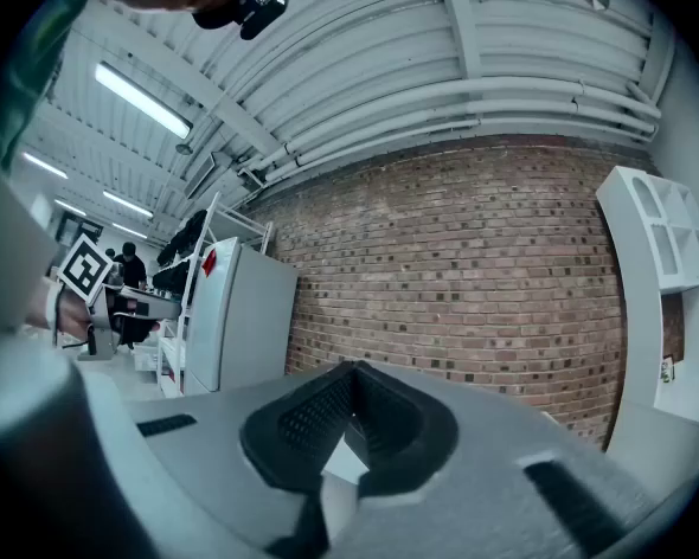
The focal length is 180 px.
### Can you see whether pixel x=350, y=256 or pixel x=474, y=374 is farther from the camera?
pixel x=350, y=256

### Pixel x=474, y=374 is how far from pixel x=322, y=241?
about 1.33 m

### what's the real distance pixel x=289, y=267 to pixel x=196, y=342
about 0.82 m

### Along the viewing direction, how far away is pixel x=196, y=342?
about 0.92 m

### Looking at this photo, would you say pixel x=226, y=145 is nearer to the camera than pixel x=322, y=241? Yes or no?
no

